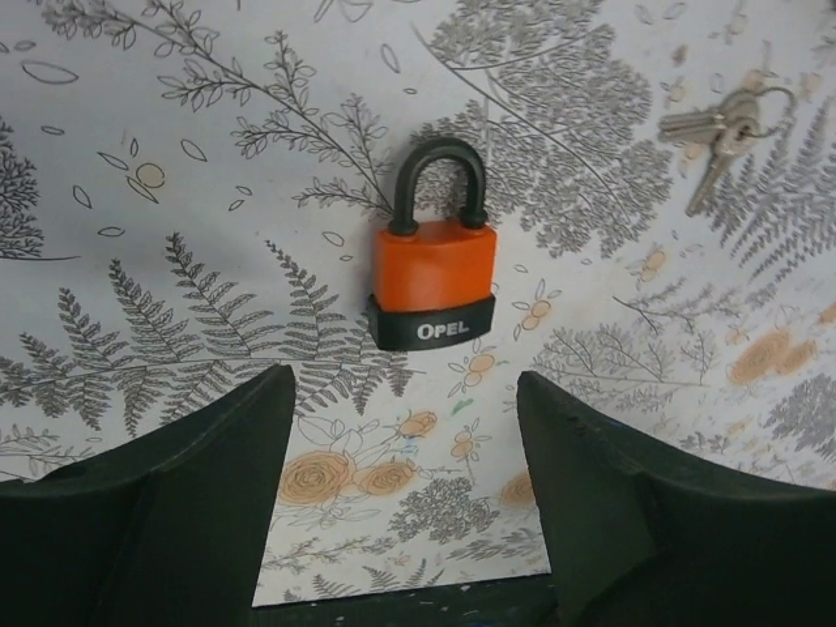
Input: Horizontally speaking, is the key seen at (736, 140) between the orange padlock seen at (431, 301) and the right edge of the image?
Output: Yes
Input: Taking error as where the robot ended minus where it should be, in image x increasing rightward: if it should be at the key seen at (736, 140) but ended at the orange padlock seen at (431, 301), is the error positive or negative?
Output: Negative
